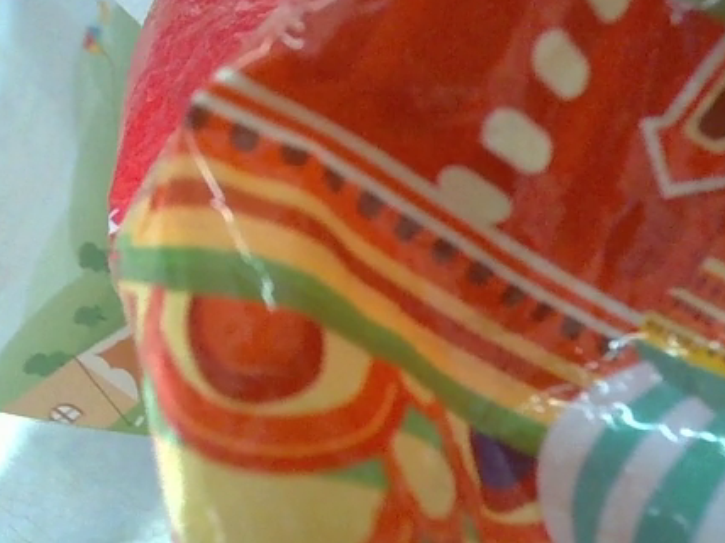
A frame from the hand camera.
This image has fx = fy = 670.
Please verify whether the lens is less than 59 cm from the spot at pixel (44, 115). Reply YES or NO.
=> YES
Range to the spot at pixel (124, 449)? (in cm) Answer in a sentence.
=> From the viewpoint of this photo, the spot at pixel (124, 449) is 47.1 cm away.
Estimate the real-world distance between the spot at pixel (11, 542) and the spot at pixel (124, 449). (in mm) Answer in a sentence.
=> The 3D distance between the spot at pixel (11, 542) and the spot at pixel (124, 449) comes to 114 mm.
